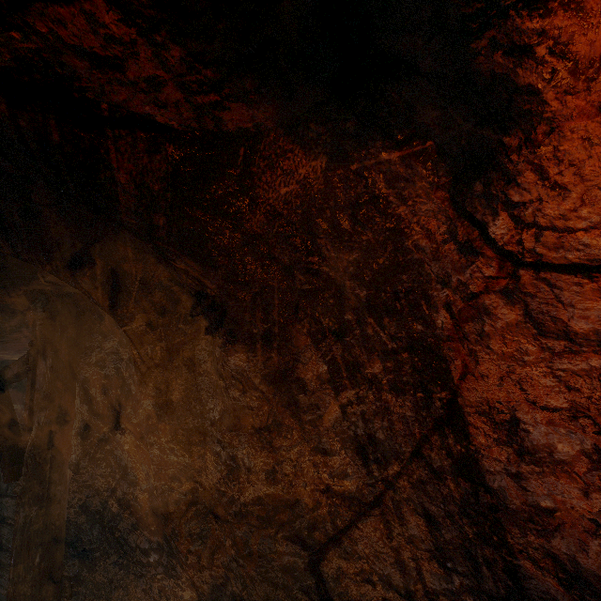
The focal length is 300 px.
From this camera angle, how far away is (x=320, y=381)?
2035 mm

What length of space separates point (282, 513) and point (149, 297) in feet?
6.21

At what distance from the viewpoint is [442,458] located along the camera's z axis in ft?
5.27

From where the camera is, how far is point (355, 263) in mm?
1950

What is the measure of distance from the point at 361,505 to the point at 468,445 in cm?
79

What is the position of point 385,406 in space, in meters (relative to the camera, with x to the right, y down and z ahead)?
(0.51, 0.64, 1.82)

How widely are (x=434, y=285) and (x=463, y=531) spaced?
1281mm

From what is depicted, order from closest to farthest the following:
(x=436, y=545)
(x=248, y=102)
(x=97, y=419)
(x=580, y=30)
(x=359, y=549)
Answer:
(x=580, y=30) → (x=248, y=102) → (x=436, y=545) → (x=359, y=549) → (x=97, y=419)

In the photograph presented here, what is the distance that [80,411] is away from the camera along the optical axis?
3.86 meters

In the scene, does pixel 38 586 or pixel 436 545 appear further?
pixel 38 586

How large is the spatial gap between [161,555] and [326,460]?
2.43 metres

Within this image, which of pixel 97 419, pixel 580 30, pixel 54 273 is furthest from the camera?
pixel 97 419

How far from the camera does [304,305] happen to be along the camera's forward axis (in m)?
2.08

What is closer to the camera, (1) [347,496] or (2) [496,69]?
(2) [496,69]

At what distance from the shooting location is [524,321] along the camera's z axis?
1387 mm

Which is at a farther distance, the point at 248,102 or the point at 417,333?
the point at 417,333

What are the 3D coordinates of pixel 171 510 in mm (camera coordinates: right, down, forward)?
(-1035, 1682, 2408)

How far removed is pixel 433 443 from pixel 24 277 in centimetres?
389

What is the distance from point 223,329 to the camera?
2125 millimetres

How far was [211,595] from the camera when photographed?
90.4 inches

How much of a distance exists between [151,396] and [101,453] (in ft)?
6.10

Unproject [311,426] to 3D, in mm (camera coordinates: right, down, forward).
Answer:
(73, 849, 2020)

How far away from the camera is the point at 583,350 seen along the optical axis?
1.26 meters
